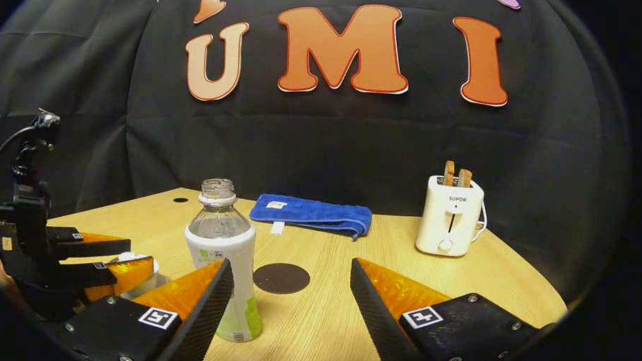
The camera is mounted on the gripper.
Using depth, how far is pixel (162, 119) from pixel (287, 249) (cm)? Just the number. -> 78.3
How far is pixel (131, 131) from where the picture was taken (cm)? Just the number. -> 74.1
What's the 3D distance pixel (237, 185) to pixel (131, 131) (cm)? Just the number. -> 62.7
